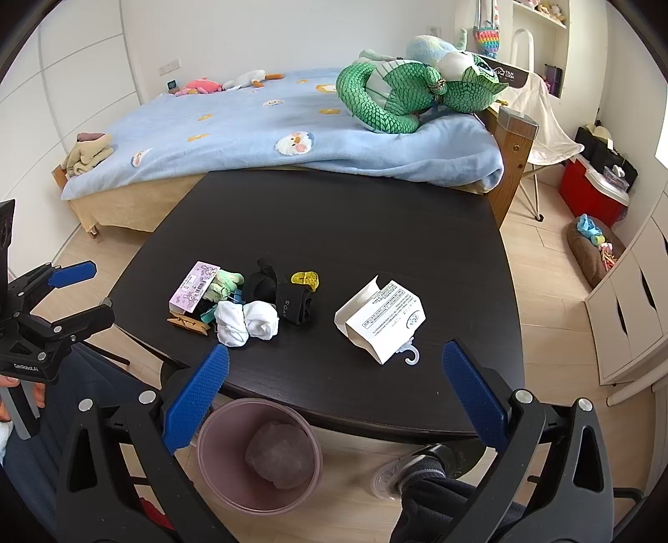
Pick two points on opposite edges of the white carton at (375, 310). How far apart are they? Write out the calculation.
Actual span ≈ 6.9 cm
Endpoints: (358, 291), (405, 342)
Span in pixels = √((405 − 358)² + (342 − 291)²) = 69 px
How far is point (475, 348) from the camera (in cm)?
23.1
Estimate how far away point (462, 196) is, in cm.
40.0
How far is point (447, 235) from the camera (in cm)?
33.8
